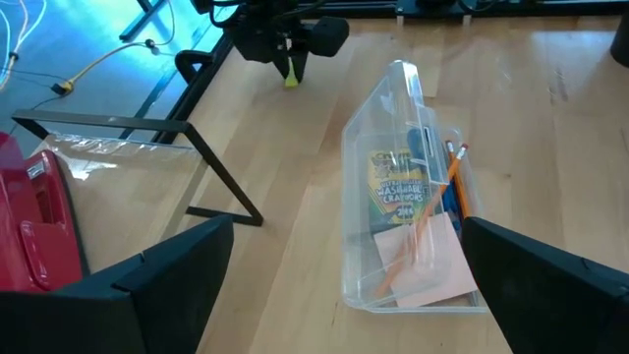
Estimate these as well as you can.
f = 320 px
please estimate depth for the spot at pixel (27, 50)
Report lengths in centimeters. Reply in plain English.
From the lens, the spot at pixel (27, 50) is about 187.7 cm away.
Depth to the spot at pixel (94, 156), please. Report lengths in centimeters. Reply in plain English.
The camera sees the spot at pixel (94, 156) at a depth of 29.6 cm.
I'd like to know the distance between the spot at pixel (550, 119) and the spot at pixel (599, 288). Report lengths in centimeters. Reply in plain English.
The 3D distance between the spot at pixel (550, 119) and the spot at pixel (599, 288) comes to 42.5 cm.
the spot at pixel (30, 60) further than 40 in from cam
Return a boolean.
True
